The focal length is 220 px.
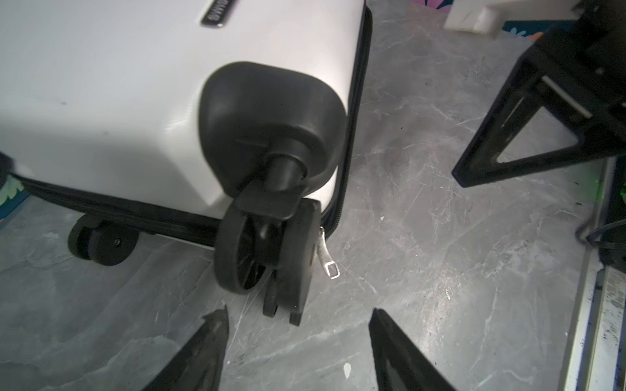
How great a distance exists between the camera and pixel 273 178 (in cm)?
10.8

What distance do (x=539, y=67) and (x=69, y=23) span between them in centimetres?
25.8

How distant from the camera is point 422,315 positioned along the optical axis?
263 mm

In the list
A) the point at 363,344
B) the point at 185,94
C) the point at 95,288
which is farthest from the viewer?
the point at 95,288

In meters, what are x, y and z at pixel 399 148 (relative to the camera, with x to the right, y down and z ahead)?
(0.154, -0.072, 0.352)

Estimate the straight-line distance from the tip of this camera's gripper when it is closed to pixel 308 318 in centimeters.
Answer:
19.6

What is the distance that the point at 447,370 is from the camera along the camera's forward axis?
0.242m

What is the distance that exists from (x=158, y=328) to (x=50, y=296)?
0.544 feet

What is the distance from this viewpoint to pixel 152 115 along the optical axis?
10.2 centimetres

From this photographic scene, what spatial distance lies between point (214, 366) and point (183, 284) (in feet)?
0.819

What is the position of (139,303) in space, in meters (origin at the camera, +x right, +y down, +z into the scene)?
(-0.213, 0.131, 0.285)

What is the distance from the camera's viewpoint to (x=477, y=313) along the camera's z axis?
0.855 feet

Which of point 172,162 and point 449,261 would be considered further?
point 449,261

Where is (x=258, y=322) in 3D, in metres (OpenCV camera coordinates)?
(-0.056, 0.146, 0.270)

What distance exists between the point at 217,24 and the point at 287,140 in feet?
0.260

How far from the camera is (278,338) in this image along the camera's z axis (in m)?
0.262

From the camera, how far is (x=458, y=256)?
0.937 feet

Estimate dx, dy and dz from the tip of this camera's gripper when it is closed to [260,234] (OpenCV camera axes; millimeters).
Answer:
(-20, -33, 14)

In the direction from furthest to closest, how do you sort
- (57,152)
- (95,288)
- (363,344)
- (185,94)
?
(95,288), (363,344), (57,152), (185,94)

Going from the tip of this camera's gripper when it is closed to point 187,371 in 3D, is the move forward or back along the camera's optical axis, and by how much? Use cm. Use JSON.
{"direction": "back", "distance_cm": 3.1}

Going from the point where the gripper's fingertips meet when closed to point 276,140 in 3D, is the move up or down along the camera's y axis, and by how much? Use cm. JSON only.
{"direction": "up", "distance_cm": 7.7}

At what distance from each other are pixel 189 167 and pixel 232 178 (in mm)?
25

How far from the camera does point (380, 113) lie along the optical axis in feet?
1.243

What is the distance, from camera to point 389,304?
0.269 meters

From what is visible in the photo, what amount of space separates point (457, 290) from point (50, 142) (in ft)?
1.275

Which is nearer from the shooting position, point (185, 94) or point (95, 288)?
point (185, 94)

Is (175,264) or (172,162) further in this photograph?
(175,264)
